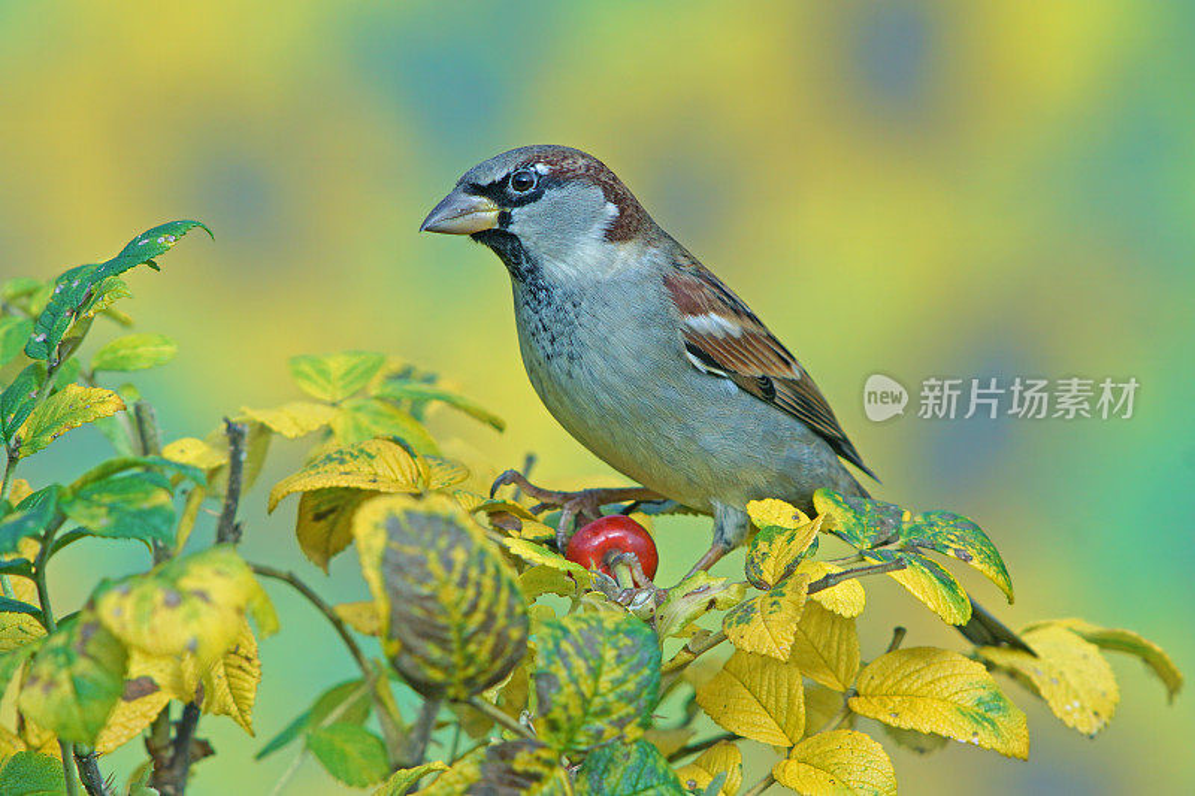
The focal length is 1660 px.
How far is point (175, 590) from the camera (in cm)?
16.1
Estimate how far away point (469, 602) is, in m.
0.162
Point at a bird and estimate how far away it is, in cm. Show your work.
Location: (644, 351)
Endpoints: (478, 168), (810, 512)
Size in the image = sqrt((810 - 478)**2 + (512 - 168)**2) = 478 px
Physical size ~ 8.3 cm
Distance from the camera = focal length * physical size / size in the image = 1660 * 8.3 / 478 = 28.8 cm
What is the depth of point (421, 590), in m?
0.161
